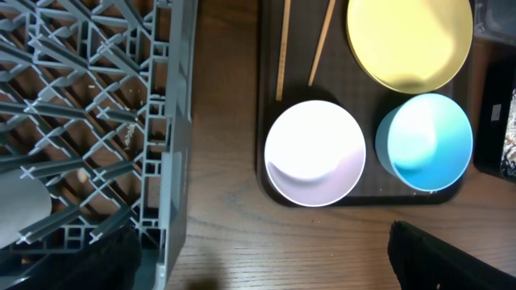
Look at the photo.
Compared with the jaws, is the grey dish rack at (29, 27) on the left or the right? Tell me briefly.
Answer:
Left.
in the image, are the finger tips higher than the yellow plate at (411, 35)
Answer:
No.
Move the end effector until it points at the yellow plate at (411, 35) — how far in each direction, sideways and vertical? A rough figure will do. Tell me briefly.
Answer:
209 millimeters right and 52 millimeters up in the tool frame.
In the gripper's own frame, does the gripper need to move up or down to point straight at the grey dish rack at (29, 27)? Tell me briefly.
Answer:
It's up.
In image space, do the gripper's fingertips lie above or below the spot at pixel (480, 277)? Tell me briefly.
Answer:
In the 2D image, the gripper's fingertips are above the spot at pixel (480, 277).
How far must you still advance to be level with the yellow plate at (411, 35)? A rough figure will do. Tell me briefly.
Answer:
318 millimeters or so.
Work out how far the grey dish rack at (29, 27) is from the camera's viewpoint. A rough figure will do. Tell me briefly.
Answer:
268 millimeters or so.
